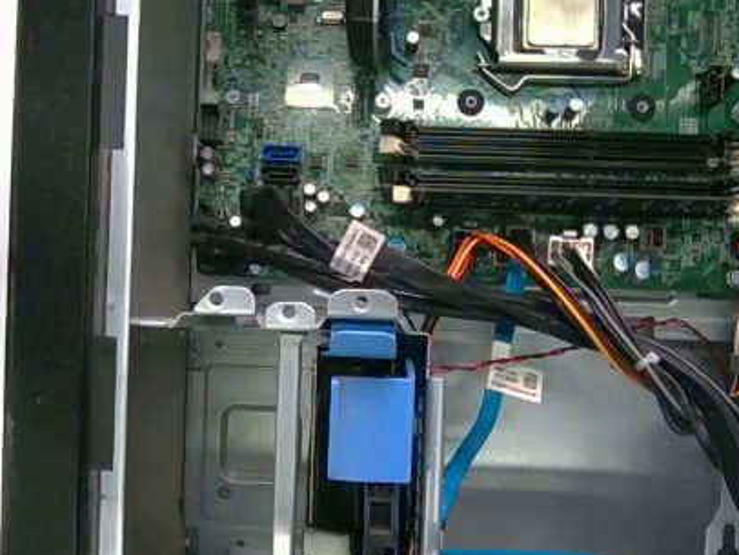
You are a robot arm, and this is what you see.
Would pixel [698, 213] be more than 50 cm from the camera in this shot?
no
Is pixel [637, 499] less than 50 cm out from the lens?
yes
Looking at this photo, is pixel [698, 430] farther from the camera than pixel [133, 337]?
yes
